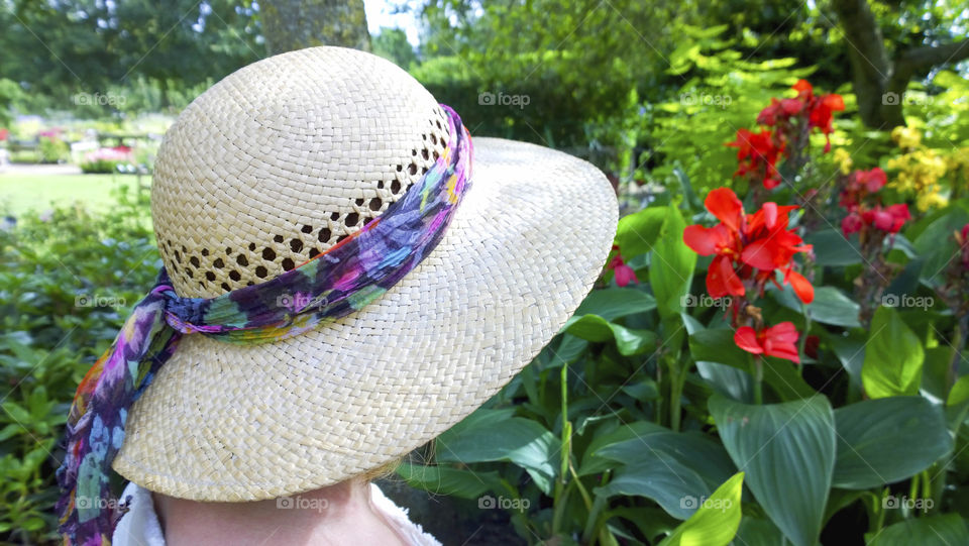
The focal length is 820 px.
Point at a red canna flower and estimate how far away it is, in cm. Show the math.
Pixel: (747, 246)
Opposite edges: (686, 226), (814, 290)
Size in pixels = √((814 − 686)² + (290 − 226)²) = 143 px
Physical size ≈ 14.1 cm
Depth = focal length × physical size ÷ size in pixels = 820 × 14.1 ÷ 143 = 80.9 cm
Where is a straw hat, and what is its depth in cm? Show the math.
Pixel: (381, 354)
Opposite edges: (118, 471), (530, 144)
Size in pixels = √((530 − 118)² + (471 − 144)²) = 526 px
Physical size ≈ 34.4 cm
Depth = focal length × physical size ÷ size in pixels = 820 × 34.4 ÷ 526 = 53.6 cm
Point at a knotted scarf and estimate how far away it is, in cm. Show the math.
Pixel: (244, 326)
Opposite edges: (60, 468), (468, 162)
Size in pixels = √((468 − 60)² + (468 − 162)²) = 510 px
Physical size ≈ 34.5 cm
Depth = focal length × physical size ÷ size in pixels = 820 × 34.5 ÷ 510 = 55.5 cm
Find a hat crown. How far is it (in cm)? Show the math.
Pixel: (287, 165)
Opposite edges: (157, 241), (422, 86)
Size in pixels = √((422 − 157)² + (241 − 86)²) = 307 px
Physical size ≈ 19.8 cm
Depth = focal length × physical size ÷ size in pixels = 820 × 19.8 ÷ 307 = 52.9 cm
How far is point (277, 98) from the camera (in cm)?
53.3
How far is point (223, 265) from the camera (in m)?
0.53
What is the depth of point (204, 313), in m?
0.53
